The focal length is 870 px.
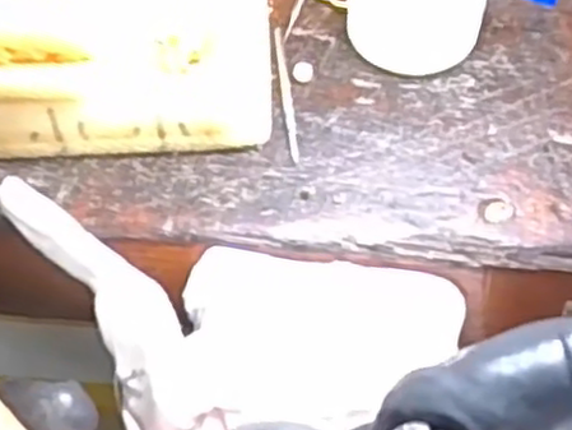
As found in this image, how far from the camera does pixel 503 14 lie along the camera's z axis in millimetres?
218

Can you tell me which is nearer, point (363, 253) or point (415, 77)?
point (363, 253)

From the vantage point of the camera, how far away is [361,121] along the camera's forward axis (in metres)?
0.201

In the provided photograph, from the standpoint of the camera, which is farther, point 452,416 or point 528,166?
point 528,166

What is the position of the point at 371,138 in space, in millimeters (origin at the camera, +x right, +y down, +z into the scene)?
(20, -18, 198)

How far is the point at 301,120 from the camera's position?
0.657 ft

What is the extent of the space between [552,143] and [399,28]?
46 mm

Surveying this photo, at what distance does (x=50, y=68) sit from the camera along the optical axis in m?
0.181

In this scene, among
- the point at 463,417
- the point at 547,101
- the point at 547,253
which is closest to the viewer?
the point at 463,417

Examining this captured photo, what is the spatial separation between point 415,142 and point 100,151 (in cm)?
7.2

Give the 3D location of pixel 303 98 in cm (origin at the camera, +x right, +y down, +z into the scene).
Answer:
(0.4, -2.8, 20.4)

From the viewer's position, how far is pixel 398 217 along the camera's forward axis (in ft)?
0.608

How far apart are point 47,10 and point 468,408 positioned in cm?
12.4

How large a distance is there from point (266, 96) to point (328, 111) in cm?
1.5

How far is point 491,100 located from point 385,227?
0.145ft

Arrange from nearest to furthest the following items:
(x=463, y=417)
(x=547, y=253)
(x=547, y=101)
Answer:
(x=463, y=417) < (x=547, y=253) < (x=547, y=101)

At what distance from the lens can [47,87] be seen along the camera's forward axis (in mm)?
183

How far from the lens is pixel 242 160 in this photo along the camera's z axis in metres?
0.195

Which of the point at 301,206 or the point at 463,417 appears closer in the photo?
the point at 463,417

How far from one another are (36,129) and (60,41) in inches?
0.88

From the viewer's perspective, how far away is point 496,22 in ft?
0.711

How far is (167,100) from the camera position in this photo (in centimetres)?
18.8

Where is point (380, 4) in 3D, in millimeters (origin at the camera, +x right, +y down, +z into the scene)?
(23, -52, 210)
